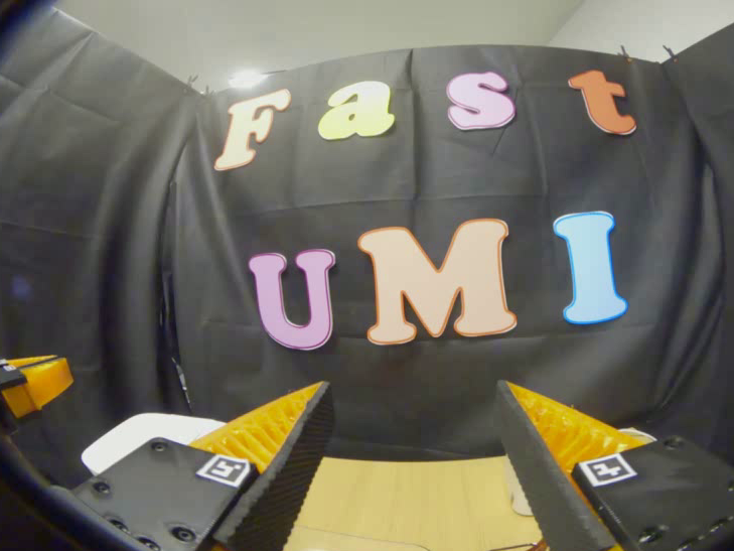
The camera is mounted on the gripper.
<question>What's the camera's distance to pixel (454, 148)?</question>
<answer>The photo places pixel (454, 148) at a depth of 83.2 centimetres.</answer>
<question>What's the camera's distance to pixel (678, 361)?</question>
<answer>The photo places pixel (678, 361) at a depth of 51.5 centimetres.</answer>
<question>What's the camera's distance to pixel (450, 149)?</question>
<answer>The photo places pixel (450, 149) at a depth of 83.4 centimetres.</answer>
<question>What's the camera's distance to pixel (607, 235)?</question>
<answer>The photo places pixel (607, 235) at a depth of 66.0 centimetres.</answer>
<question>What's the camera's distance to pixel (372, 183)?</question>
<answer>The photo places pixel (372, 183) at a depth of 85.3 centimetres.</answer>
<question>What's the camera's distance to pixel (175, 236)?</question>
<answer>The photo places pixel (175, 236) at a depth of 89.6 centimetres.</answer>
<question>Taking depth into account, what's the distance between pixel (372, 183) and pixel (414, 209)?</question>
<answer>In the real scene, pixel (372, 183) and pixel (414, 209) are separated by 14.5 centimetres, point to point.</answer>
<question>Range to pixel (414, 209)?</question>
<answer>From the viewpoint of this photo, pixel (414, 209) is 82.0 centimetres away.</answer>
